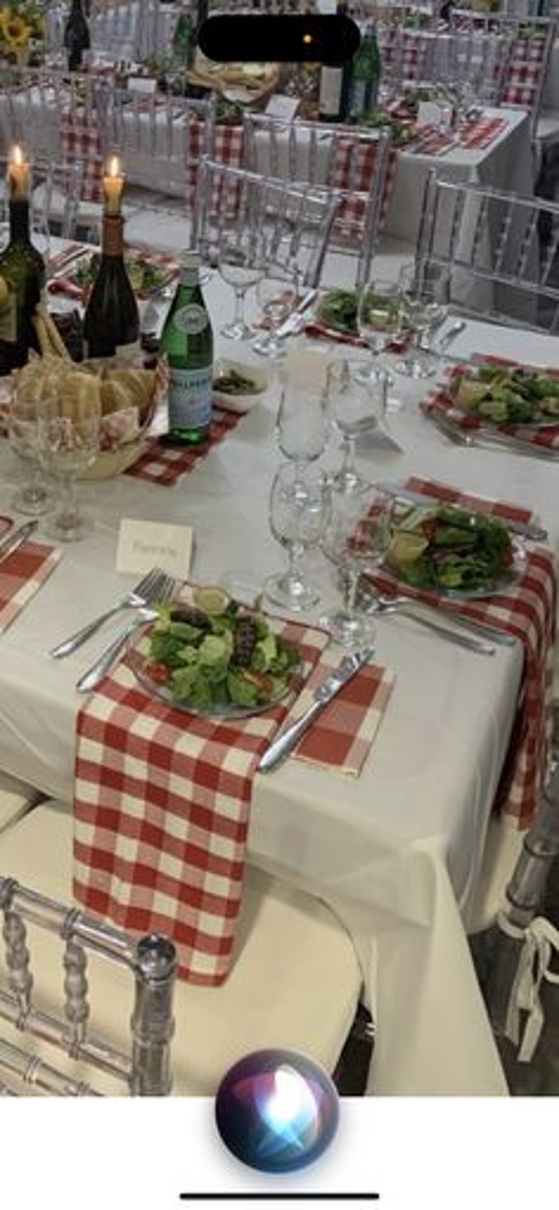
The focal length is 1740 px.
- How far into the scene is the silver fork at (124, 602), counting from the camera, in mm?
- 2058 mm
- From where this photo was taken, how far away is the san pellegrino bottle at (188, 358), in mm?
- 2375 mm
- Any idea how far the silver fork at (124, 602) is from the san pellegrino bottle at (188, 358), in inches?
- 18.2 in
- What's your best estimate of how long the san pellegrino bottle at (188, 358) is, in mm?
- 261 mm
